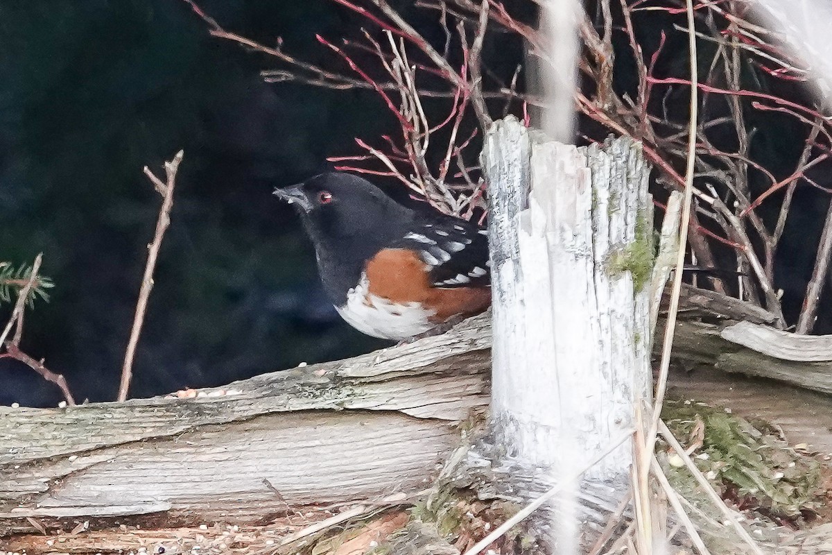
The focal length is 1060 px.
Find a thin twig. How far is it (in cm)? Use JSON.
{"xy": [150, 266], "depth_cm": 68.8}
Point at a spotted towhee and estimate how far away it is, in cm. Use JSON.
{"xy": [391, 257], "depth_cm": 63.5}
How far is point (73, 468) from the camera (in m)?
0.590
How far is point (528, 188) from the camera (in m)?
0.513
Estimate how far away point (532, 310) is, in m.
0.515
